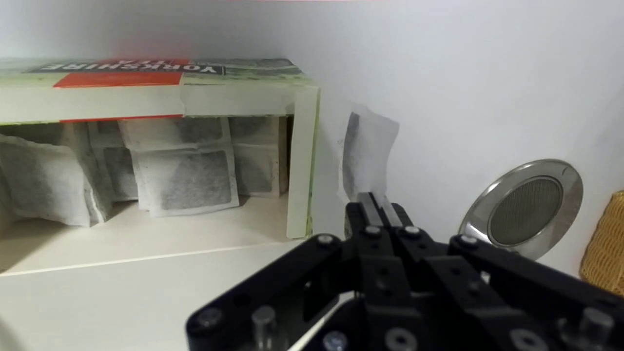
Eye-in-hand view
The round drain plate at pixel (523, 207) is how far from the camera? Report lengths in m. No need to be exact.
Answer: 0.55
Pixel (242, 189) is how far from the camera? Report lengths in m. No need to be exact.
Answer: 0.34
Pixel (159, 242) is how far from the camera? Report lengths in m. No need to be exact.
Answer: 0.29
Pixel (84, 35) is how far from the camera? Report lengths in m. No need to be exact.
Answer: 0.30
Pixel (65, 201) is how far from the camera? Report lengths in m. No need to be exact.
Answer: 0.29
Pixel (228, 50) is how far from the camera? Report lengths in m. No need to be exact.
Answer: 0.33
